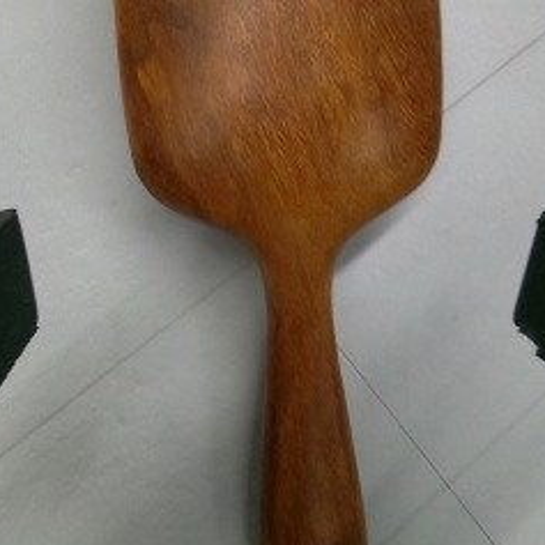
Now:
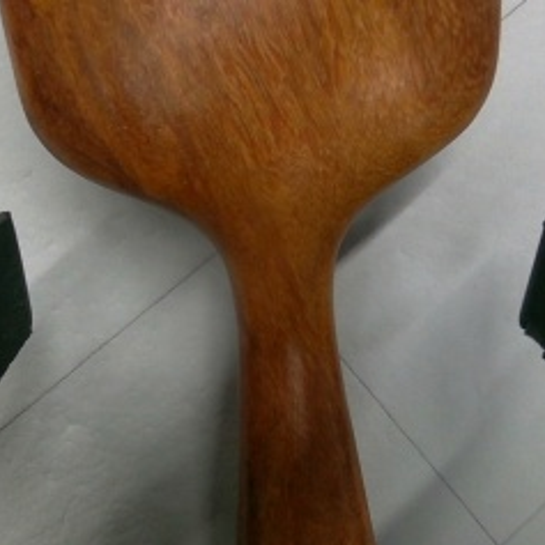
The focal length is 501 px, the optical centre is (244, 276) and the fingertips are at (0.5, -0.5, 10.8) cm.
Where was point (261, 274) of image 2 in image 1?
[286, 275]
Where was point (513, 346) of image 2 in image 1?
[470, 340]
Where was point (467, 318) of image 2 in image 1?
[429, 318]
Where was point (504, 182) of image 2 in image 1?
[454, 220]
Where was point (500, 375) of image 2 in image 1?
[450, 361]
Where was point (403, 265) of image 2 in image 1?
[381, 278]
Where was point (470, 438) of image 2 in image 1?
[428, 405]
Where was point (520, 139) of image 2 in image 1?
[464, 189]
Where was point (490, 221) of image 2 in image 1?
[444, 249]
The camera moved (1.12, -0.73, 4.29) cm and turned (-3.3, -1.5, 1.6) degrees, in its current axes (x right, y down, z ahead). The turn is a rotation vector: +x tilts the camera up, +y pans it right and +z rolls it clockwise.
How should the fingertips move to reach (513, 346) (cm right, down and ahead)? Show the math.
In image 1: (470, 340)
Lens distortion: small
Without the rotation = (470, 340) rotated by (3.3, 1.5, -1.6) degrees = (486, 305)
Shift in y = 305 - 346 = -41 px
Pixels from centre = 305 - 276 = 29 px
Depth = (focal length * move down - pixels from centre * move ahead) / shift = (501 * (-0.73) - 29 * 4.29) / (-41) = (-365.73 - 124.41) / (-41) = -490.14 / (-41) = 12.0 cm
Right of the camera = (x - centre x) * depth / focal length = (513 - 244) * 12.0 / 501 = 6.4 cm
Down from the camera = (y - centre y) * depth / focal length = (346 - 276) * 12.0 / 501 = 1.7 cm
Offset = (right, down, depth) - fingertips = (6.4, 1.7, 12.0) - (0.5, -0.5, 10.8) = (5.9, 2.2, 1.2) cm
If I closed now, would that point be between the fingertips? no
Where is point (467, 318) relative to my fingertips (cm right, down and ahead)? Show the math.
In image 1: (429, 318)
Lens distortion: small
Without the rotation = (429, 318) rotated by (3.3, 1.5, -1.6) degrees = (444, 284)
Shift in y = 284 - 318 = -34 px
Pixels from centre = 284 - 276 = 8 px
Depth = (focal length * move down - pixels from centre * move ahead) / shift = (501 * (-0.73) - 8 * 4.29) / (-34) = (-365.73 - 34.32) / (-34) = -400.05 / (-34) = 11.8 cm
Right of the camera = (x - centre x) * depth / focal length = (467 - 244) * 11.8 / 501 = 5.3 cm
Down from the camera = (y - centre y) * depth / focal length = (318 - 276) * 11.8 / 501 = 1.0 cm
Offset = (right, down, depth) - fingertips = (5.3, 1.0, 11.8) - (0.5, -0.5, 10.8) = (4.8, 1.5, 1.0) cm
If I closed now, would that point be between the fingertips? maybe
